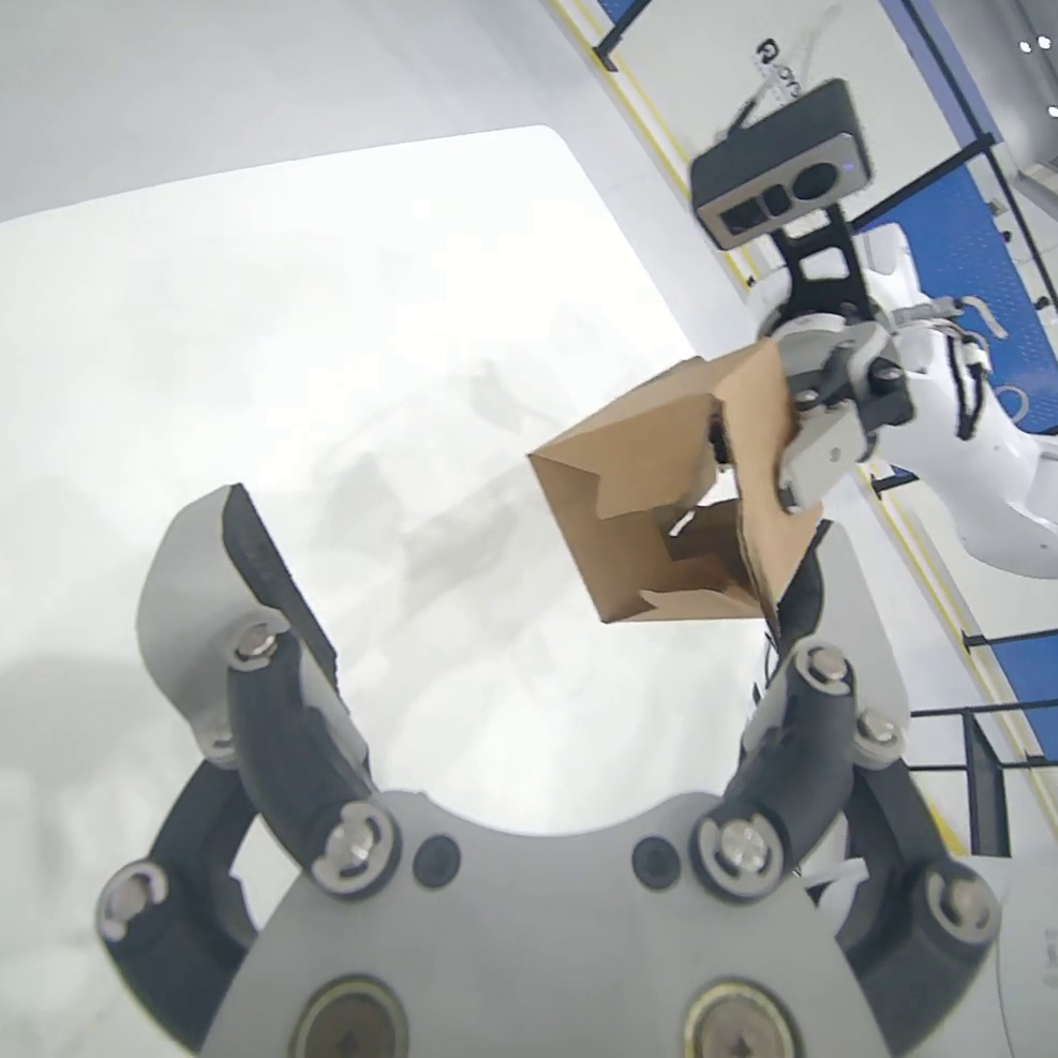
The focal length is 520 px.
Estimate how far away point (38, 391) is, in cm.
19.8
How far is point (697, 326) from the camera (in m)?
2.192
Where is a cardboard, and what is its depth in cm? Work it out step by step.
Pixel: (620, 478)
Edge pixels: (563, 536), (776, 478)
Size in pixels = √((776 - 563)² + (536 - 478)²) = 221 px
Real size ≈ 8.3 cm
Depth = focal length × real size / size in pixels = 520 × 8.3 / 221 = 19.5 cm
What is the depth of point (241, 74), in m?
1.044
